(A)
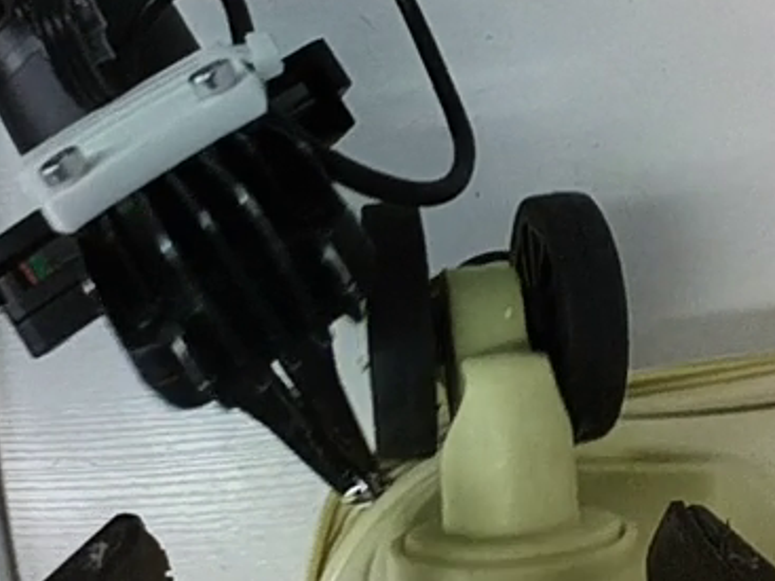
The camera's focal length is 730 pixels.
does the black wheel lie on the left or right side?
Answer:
Right
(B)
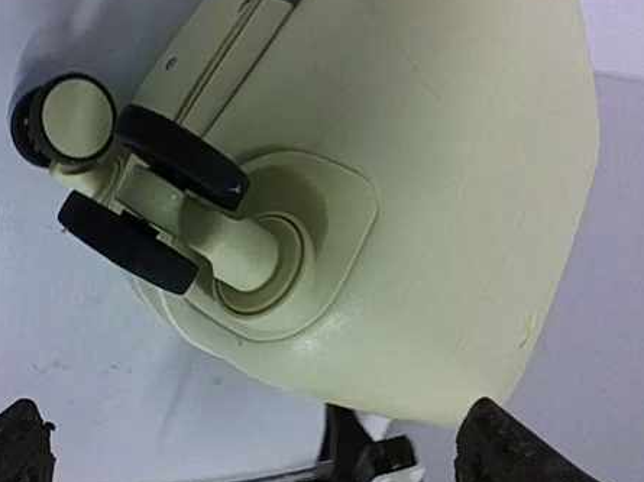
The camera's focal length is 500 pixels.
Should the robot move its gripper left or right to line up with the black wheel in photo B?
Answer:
Left
